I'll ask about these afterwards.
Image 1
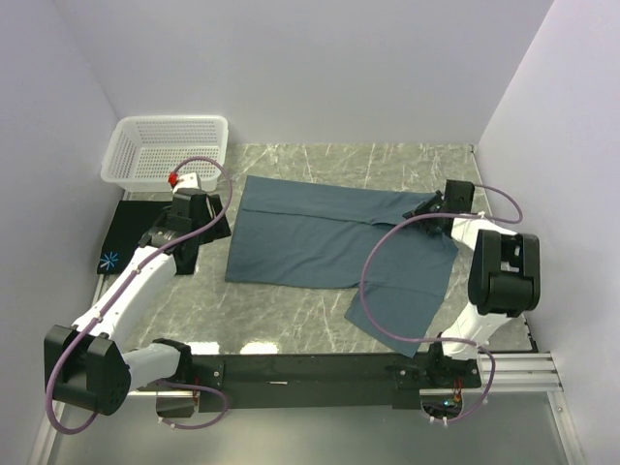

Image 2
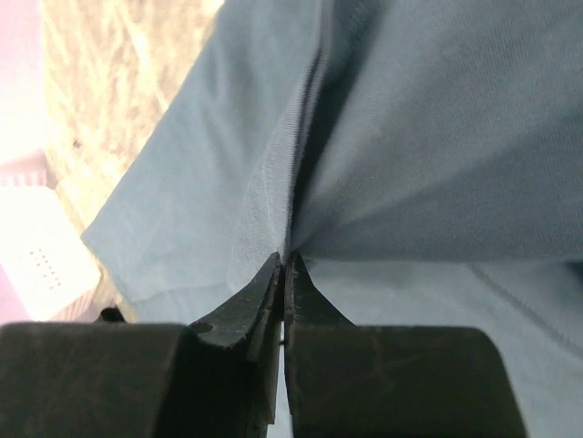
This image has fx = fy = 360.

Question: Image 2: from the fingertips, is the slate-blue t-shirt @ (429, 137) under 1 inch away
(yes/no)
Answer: no

